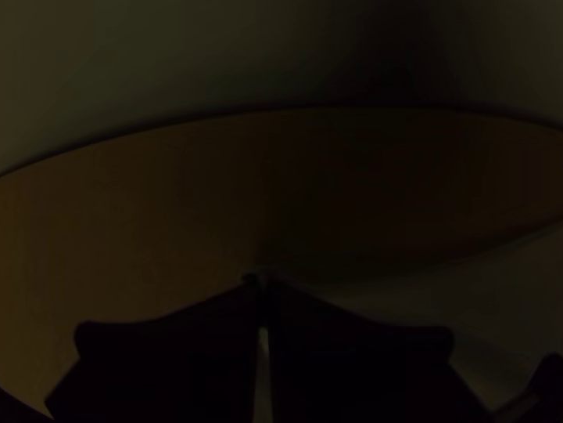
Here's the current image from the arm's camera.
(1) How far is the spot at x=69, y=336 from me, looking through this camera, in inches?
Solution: Looks like 4.3 in.
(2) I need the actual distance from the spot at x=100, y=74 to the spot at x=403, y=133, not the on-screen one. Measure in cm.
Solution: About 18.0 cm, straight-line.
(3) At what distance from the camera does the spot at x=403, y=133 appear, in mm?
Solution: The camera is 142 mm from the spot at x=403, y=133.
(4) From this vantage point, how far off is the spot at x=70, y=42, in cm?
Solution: 8.6 cm or so.
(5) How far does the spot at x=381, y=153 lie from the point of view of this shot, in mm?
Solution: Looks like 137 mm.
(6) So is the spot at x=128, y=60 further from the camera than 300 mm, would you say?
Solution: no
